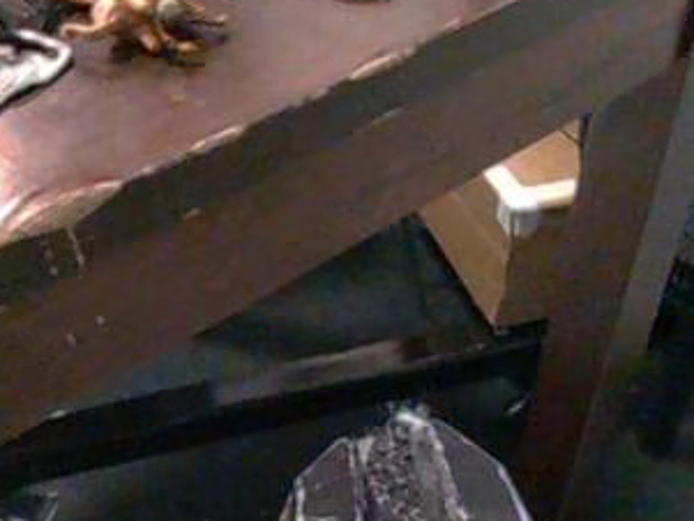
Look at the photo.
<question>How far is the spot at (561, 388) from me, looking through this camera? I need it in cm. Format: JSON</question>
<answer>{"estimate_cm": 65.0}</answer>
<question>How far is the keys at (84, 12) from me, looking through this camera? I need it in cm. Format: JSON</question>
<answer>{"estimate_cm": 31.4}</answer>
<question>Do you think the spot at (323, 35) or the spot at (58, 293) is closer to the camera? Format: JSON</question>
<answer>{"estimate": "spot at (58, 293)"}</answer>
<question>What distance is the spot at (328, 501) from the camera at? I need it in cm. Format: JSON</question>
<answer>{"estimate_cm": 8.7}</answer>
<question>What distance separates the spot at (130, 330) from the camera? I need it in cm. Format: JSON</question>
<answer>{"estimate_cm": 28.4}</answer>
